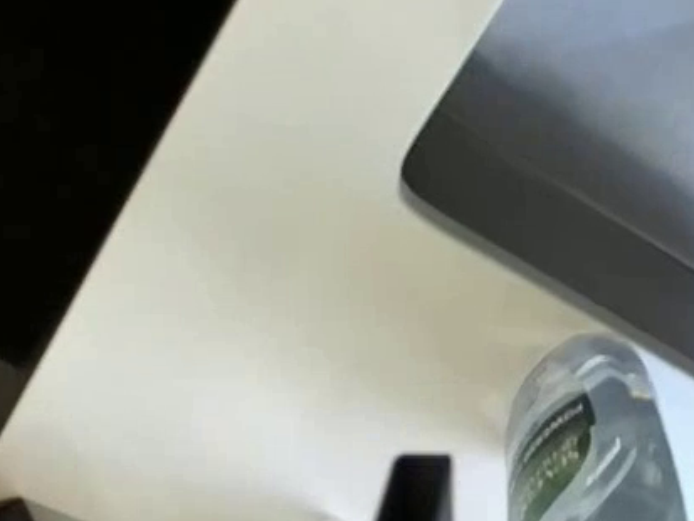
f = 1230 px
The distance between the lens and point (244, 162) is 0.50 m.
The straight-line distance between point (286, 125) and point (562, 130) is 0.21 m.
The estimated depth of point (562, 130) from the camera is 0.65 m.
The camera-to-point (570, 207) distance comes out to 0.63 m.
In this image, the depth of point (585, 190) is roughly 0.66 m.
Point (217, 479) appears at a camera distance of 0.56 m.
